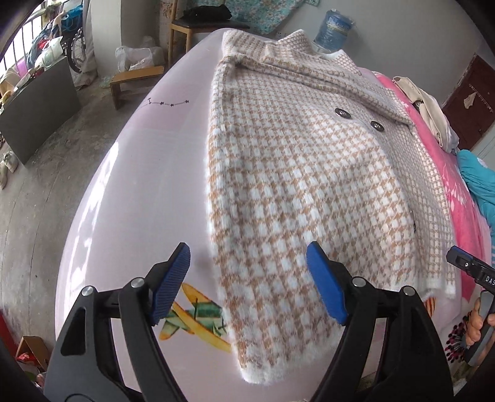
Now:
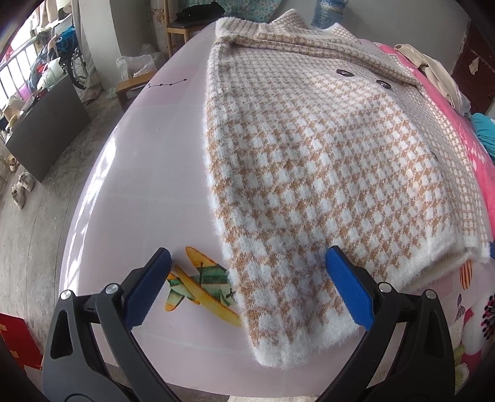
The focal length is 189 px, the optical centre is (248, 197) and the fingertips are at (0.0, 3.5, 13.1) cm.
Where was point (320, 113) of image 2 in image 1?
[315, 164]
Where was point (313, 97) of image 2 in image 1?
[310, 143]
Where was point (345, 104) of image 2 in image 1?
[339, 155]
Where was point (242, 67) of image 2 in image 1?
[245, 97]
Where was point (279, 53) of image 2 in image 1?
[282, 82]
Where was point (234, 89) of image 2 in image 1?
[237, 128]
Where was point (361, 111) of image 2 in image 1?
[352, 165]
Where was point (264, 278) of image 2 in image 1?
[252, 317]
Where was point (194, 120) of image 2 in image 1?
[195, 158]
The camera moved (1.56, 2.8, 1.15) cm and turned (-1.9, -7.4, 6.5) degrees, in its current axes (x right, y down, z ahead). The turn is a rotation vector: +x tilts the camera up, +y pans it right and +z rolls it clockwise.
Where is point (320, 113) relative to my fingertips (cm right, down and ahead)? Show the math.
Match in image 1: (315, 164)
Lens distortion: too large to triangulate
Estimated depth ≈ 14.2 cm
Right of the camera ≈ 6.1 cm
Down from the camera ≈ -7.2 cm
Offset = (right, down, depth) - fingertips = (6.1, -7.2, 14.2) - (0.0, 3.5, 13.1) = (6.1, -10.7, 1.1) cm
Between the fingers? no
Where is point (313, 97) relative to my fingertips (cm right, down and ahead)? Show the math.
Match in image 1: (310, 143)
Lens distortion: too large to triangulate
Estimated depth ≈ 15.5 cm
Right of the camera ≈ 6.2 cm
Down from the camera ≈ -9.6 cm
Offset = (right, down, depth) - fingertips = (6.2, -9.6, 15.5) - (0.0, 3.5, 13.1) = (6.2, -13.1, 2.4) cm
Between the fingers? no
